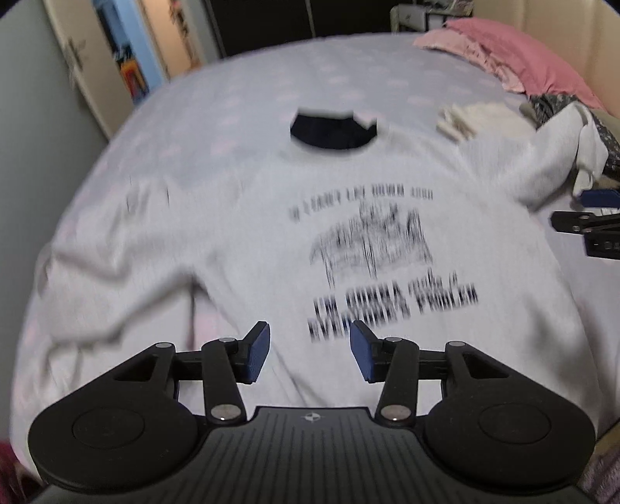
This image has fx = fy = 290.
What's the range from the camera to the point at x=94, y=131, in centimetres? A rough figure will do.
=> 129 centimetres
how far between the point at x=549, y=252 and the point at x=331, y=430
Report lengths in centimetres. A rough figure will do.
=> 41 centimetres
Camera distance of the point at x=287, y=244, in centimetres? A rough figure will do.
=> 39 centimetres
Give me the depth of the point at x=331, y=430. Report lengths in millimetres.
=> 55 millimetres
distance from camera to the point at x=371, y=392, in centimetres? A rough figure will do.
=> 26 centimetres
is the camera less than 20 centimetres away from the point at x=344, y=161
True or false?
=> false
